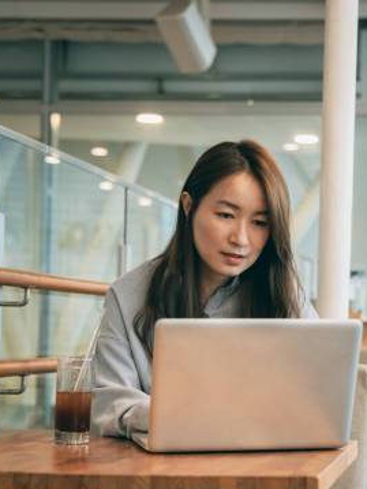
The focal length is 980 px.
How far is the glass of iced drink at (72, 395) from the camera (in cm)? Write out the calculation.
Endpoints: (76, 356), (70, 444)
Actual span ≈ 14.6 cm
Apparent span = √((76 - 70)² + (444 - 356)²) = 88 px
Distance = focal length · actual span / apparent span = 980 · 14.6 / 88 = 162.6 cm
